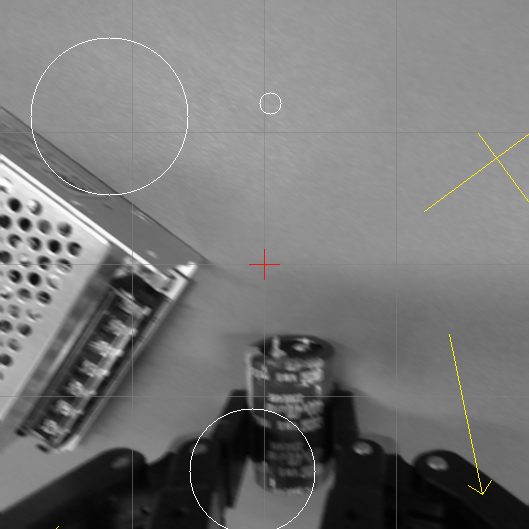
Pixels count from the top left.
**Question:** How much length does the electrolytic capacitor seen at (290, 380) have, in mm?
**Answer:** ~52 millimetres

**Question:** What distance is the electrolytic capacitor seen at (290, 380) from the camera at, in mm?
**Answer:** ~136 millimetres

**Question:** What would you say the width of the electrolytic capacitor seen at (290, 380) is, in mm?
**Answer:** ~27 millimetres

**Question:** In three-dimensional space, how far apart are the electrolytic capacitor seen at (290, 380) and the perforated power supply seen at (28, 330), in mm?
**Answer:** ~83 millimetres

